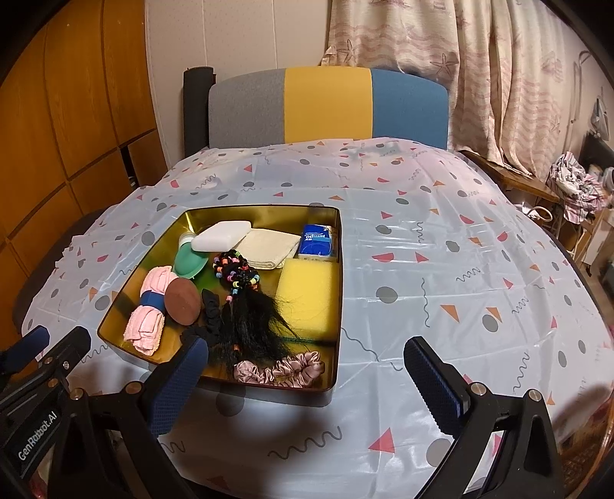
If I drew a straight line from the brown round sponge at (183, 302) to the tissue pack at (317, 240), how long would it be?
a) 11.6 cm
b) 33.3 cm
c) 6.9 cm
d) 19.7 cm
d
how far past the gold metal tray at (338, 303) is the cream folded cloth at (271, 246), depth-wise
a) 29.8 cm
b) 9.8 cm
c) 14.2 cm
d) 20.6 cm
b
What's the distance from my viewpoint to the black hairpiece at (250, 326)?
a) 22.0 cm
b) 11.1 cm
a
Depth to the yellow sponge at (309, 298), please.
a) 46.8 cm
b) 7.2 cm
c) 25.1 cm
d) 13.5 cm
c
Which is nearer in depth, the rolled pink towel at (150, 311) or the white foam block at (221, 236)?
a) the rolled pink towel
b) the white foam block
a
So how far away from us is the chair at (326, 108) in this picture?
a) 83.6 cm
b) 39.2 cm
a
